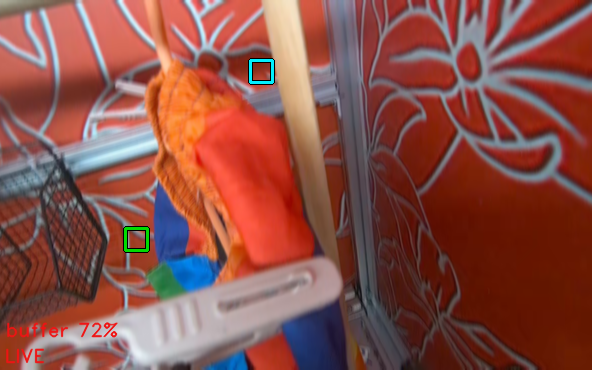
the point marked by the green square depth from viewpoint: 54.4 centimetres
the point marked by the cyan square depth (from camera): 47.0 centimetres
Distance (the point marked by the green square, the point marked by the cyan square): 31.8 centimetres
